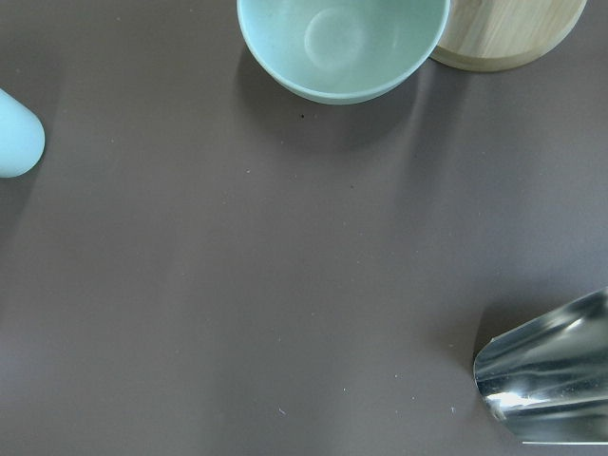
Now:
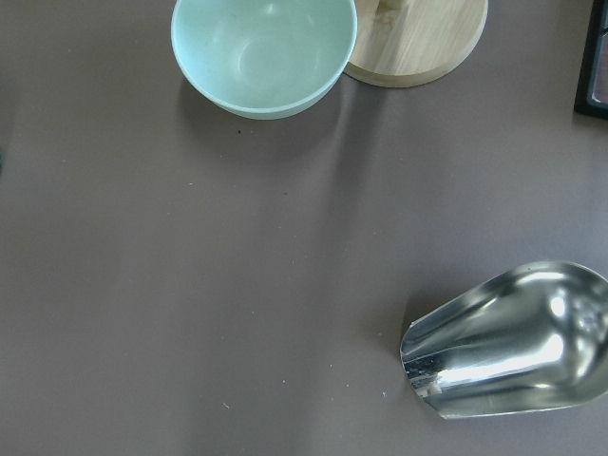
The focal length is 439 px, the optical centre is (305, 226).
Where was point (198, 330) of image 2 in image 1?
[253, 330]
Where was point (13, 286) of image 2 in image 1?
[58, 274]
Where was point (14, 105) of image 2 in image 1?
[59, 79]
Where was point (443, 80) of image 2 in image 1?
[535, 64]
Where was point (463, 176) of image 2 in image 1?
[552, 175]
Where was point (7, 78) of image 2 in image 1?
[51, 48]
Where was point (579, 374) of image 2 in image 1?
out of view
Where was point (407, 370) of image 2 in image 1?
[479, 388]
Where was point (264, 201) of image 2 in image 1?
[328, 195]
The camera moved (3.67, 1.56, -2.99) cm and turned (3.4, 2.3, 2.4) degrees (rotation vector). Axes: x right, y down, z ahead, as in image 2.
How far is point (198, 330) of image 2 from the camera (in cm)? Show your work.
Same point in image 1: (253, 330)
Lens distortion: small
Corrected for the turn = (253, 330) rotated by (-3.4, -2.3, -2.4) degrees = (239, 361)
Disparity in x = 239 − 198 = 41 px
Pixels from centre = 239 − 305 = -66 px
Depth = (focal length × move right − pixels from centre × move ahead) ÷ disparity = (439 × 3.67 − (-66) × (-2.99)) ÷ 41 = (1611.13 − 197.34) ÷ 41 = 1413.79 ÷ 41 = 34.5 cm
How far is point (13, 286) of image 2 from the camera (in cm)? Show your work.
Same point in image 1: (58, 274)
Lens distortion: small
Corrected for the turn = (58, 274) rotated by (-3.4, -2.3, -2.4) degrees = (35, 313)
Disparity in y = 313 − 286 = 27 px
Pixels from centre = 313 − 226 = 87 px
Depth = (focal length × move down − pixels from centre × move ahead) ÷ disparity = (439 × 1.56 − 87 × (-2.99)) ÷ 27 = (684.84 − (-260.13)) ÷ 27 = 944.97 ÷ 27 = 35.0 cm
